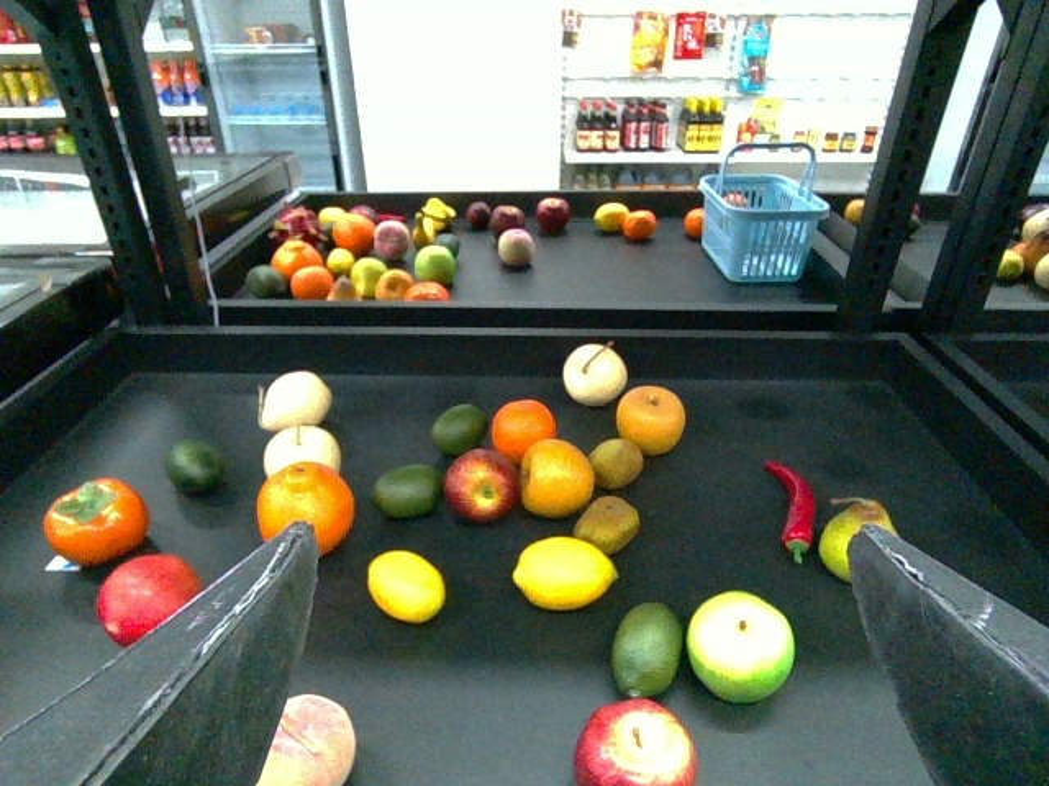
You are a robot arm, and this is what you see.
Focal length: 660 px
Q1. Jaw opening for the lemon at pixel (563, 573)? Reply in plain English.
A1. The lemon at pixel (563, 573) measures 7.7 cm across.

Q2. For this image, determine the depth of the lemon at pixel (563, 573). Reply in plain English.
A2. Seen from the camera, the lemon at pixel (563, 573) lies at a depth of 60.5 cm.

